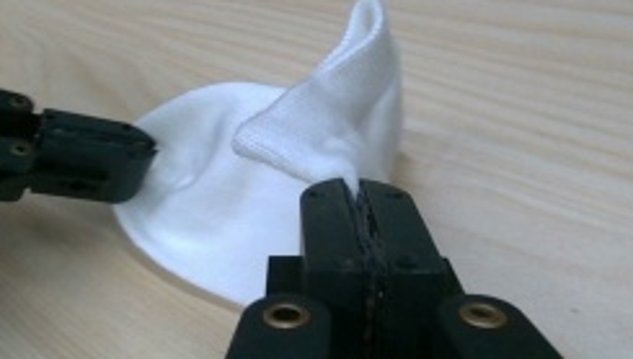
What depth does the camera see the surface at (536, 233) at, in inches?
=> Maybe 7.1 in.
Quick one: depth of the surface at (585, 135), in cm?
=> Maybe 19.7 cm.
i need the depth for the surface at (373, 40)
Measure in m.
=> Around 0.121 m.
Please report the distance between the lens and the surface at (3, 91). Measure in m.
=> 0.183 m.
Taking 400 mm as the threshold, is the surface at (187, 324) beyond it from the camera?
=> No
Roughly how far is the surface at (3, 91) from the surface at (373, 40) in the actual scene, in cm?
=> I get 13.1 cm.
